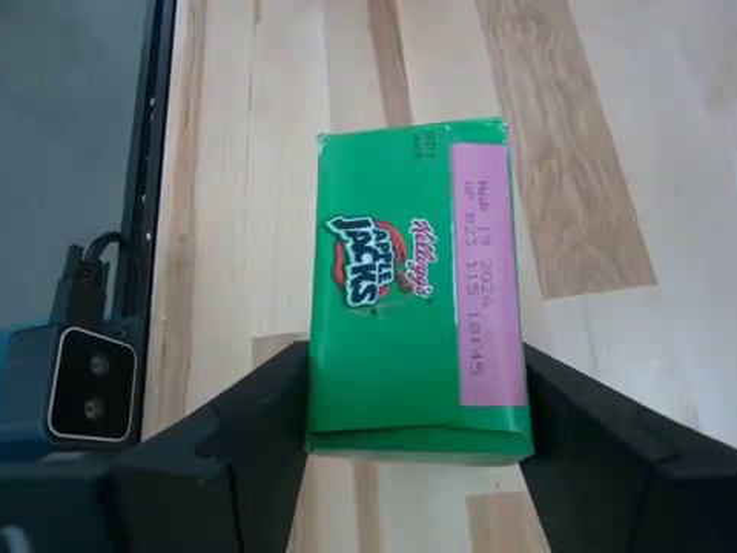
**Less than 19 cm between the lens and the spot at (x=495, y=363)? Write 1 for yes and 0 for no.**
1

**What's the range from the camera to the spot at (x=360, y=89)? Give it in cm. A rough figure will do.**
28 cm.

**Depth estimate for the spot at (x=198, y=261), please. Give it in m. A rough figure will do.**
About 0.26 m from the camera.

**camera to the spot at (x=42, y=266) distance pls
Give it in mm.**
Depth: 1346 mm.

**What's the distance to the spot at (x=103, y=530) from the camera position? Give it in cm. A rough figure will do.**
It's 4 cm away.

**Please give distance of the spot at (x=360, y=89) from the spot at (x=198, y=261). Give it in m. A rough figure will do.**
They're about 0.13 m apart.

